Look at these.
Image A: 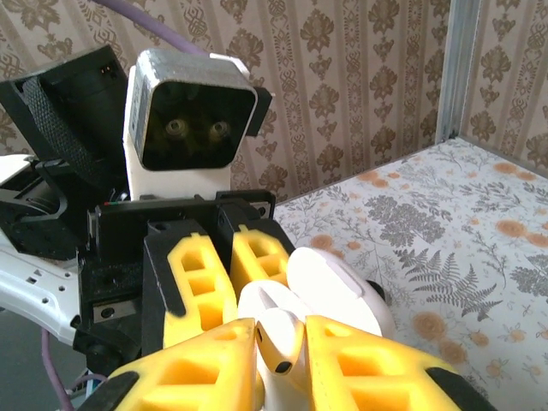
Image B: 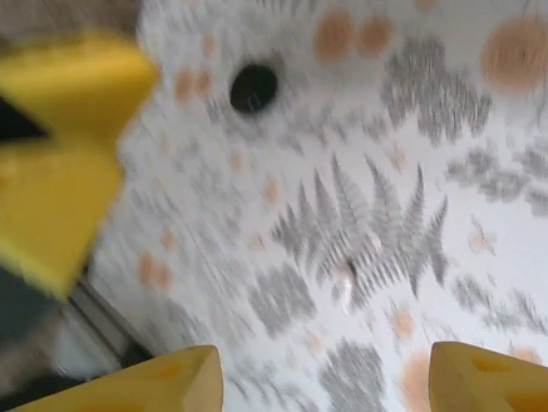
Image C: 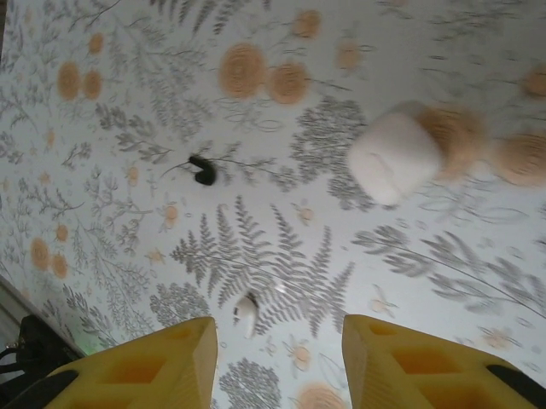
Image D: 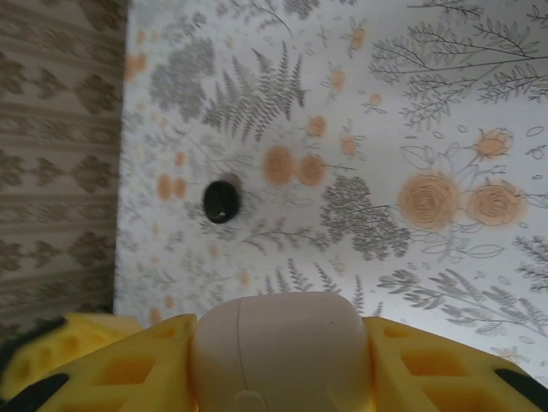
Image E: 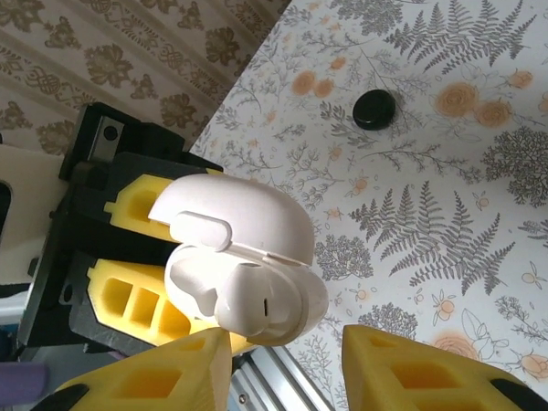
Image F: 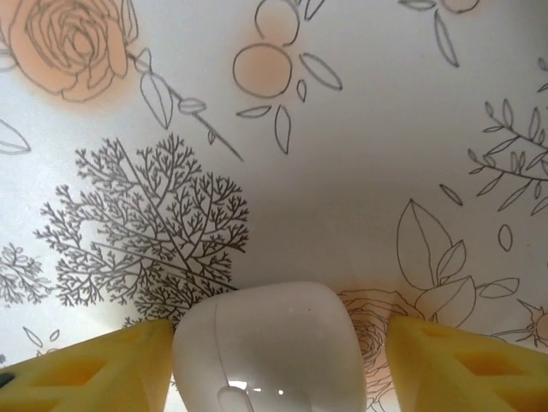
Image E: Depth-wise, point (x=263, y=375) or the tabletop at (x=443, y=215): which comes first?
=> the tabletop at (x=443, y=215)
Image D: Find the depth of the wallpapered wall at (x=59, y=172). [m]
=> 0.57 m
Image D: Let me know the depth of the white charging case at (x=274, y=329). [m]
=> 0.07 m
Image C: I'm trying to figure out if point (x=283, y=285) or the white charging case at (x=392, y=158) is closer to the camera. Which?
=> the white charging case at (x=392, y=158)
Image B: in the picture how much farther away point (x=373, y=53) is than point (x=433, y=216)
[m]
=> 0.04 m
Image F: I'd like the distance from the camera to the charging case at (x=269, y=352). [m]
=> 0.07 m
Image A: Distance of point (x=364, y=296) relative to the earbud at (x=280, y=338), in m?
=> 0.03 m
